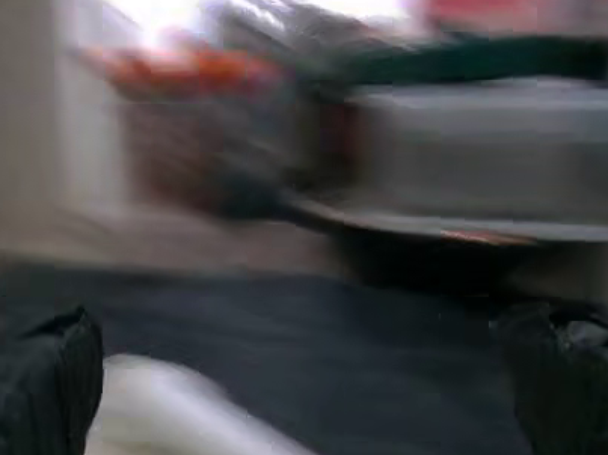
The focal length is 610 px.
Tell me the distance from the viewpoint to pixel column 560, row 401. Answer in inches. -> 3.4in.
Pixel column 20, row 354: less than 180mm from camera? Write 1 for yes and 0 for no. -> 1
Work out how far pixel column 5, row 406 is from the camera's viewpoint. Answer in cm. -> 6.7cm.
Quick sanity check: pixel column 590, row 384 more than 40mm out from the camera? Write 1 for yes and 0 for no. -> 1
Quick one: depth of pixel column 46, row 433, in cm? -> 7.4cm.
